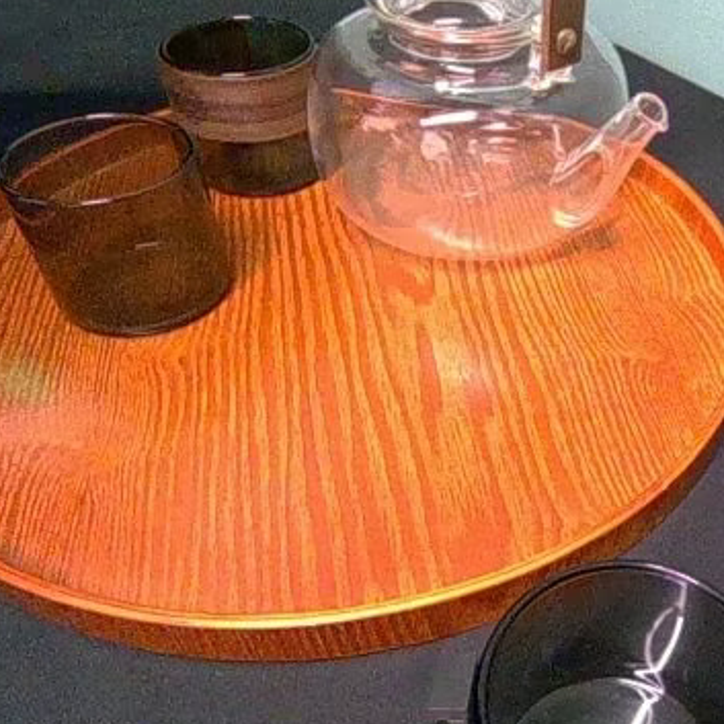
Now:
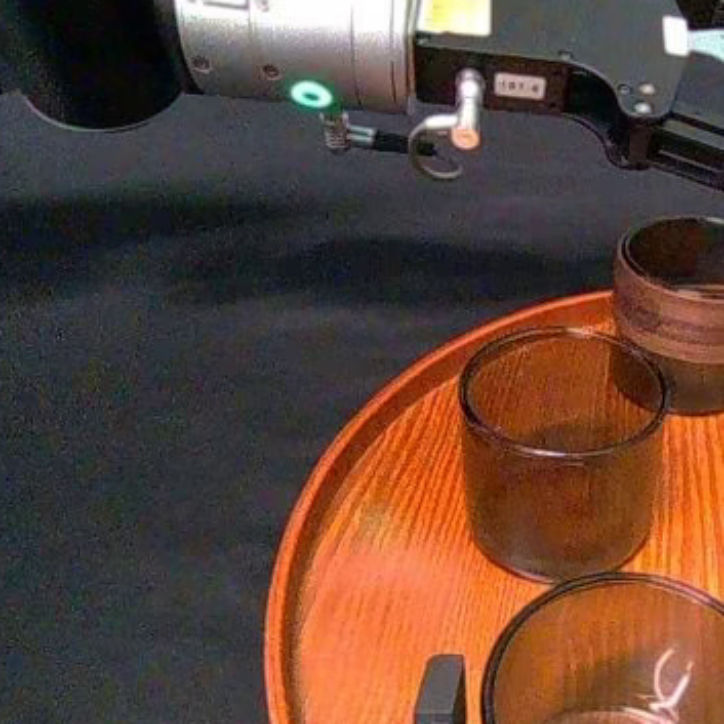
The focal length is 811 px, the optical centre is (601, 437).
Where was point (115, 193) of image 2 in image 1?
out of view
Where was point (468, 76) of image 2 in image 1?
out of view
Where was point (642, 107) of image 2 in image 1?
out of view
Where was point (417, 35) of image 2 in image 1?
out of view
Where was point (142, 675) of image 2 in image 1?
out of view
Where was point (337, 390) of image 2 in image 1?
out of view
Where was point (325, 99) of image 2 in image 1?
out of view
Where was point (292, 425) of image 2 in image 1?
out of view
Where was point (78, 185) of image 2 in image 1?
out of view
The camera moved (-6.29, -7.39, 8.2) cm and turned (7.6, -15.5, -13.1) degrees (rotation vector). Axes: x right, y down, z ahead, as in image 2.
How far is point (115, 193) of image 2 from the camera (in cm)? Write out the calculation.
In image 1: out of view, so can't triangulate
Estimated depth: about 48.8 cm
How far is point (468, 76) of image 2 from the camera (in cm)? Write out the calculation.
In image 1: out of view, so can't triangulate
Estimated depth: about 29.4 cm
